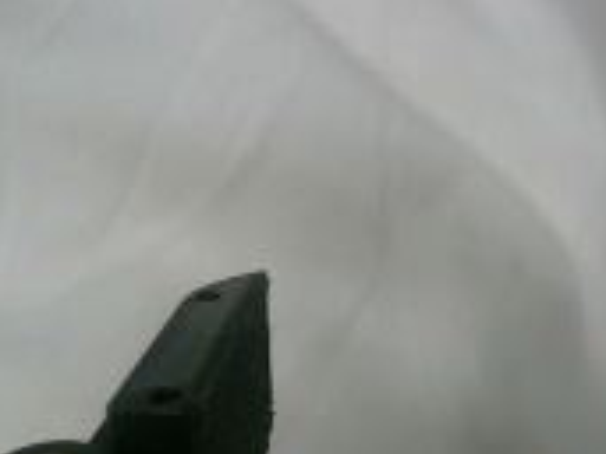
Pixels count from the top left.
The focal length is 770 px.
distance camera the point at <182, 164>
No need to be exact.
0.20 metres.
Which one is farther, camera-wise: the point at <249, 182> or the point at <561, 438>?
The point at <249, 182>.
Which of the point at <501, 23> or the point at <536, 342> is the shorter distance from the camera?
The point at <536, 342>.
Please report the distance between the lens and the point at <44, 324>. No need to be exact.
0.18 metres.
